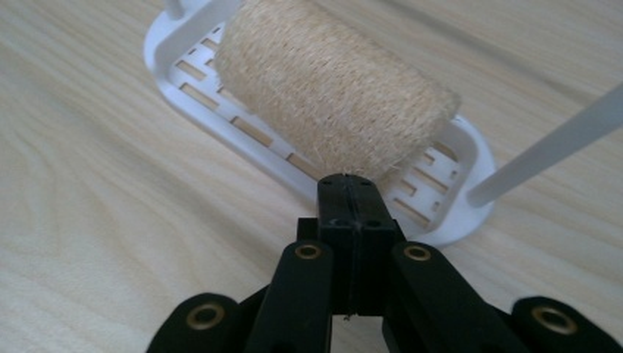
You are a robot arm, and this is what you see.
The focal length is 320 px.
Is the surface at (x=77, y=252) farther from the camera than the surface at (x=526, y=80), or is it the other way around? the surface at (x=526, y=80)
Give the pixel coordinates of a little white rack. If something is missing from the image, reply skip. (x=460, y=221)
